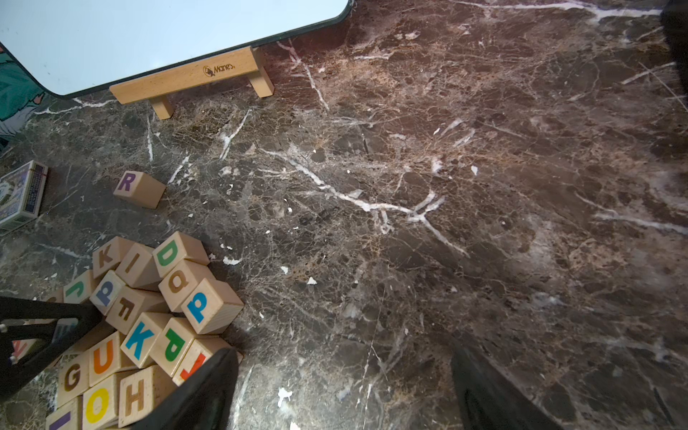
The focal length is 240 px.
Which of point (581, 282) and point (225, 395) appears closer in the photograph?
point (225, 395)

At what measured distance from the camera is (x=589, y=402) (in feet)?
0.462

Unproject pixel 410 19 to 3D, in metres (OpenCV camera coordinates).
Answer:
(0.084, -0.226, 0.289)

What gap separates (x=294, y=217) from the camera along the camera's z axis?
0.764 ft

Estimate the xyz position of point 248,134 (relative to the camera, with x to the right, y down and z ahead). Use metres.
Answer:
(-0.110, -0.096, 0.288)

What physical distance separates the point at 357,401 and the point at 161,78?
0.358 meters

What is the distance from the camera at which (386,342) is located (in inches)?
6.97

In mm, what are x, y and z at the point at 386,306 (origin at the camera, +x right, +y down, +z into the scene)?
(35, 61, 186)

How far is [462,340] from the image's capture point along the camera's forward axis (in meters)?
0.166

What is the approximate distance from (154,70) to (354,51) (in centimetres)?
23.9

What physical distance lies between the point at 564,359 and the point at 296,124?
0.292 m

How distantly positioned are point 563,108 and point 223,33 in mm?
330

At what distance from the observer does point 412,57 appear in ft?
0.875

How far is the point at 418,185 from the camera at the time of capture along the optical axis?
8.40 inches

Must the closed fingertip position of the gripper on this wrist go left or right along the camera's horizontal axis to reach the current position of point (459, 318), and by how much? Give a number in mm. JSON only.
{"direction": "right", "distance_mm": 84}

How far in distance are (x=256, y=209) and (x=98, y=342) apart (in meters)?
0.173

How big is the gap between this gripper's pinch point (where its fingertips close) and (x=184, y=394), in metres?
0.053

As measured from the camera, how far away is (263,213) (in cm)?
24.3

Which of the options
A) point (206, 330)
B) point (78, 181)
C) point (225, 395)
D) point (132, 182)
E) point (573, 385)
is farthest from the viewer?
point (78, 181)

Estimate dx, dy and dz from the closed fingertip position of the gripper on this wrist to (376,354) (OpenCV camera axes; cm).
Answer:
(2.6, 4.0, 8.1)

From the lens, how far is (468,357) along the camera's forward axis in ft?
0.275

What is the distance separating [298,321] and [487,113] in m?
0.241

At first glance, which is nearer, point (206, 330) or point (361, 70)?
point (206, 330)

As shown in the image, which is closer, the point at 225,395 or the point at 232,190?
the point at 225,395

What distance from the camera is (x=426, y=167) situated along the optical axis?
8.57 inches

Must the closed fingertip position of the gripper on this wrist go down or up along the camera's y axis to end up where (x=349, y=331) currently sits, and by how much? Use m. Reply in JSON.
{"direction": "down", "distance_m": 0.029}

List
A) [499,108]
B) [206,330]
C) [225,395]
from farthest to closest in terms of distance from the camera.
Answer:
[499,108], [206,330], [225,395]
